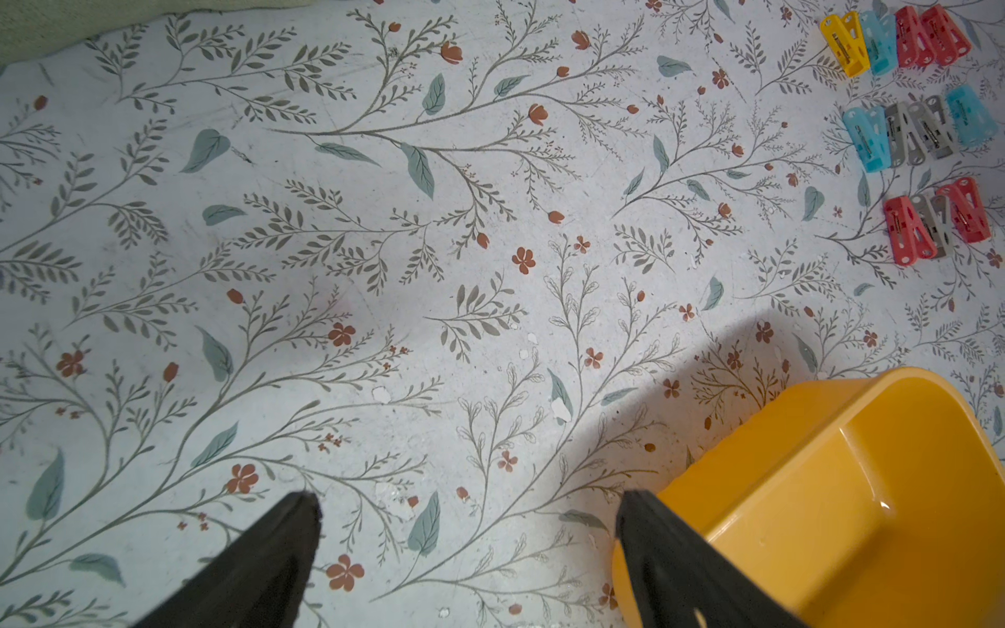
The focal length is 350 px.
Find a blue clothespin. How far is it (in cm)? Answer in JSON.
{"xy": [867, 125], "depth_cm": 32.1}
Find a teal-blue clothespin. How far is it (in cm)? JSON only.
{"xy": [877, 29], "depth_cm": 34.0}
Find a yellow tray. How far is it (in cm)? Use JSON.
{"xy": [846, 498], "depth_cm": 27.2}
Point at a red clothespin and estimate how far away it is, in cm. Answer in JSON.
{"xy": [898, 212], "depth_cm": 31.7}
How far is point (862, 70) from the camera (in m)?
0.325
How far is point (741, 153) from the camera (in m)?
0.298
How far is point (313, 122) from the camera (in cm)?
23.1
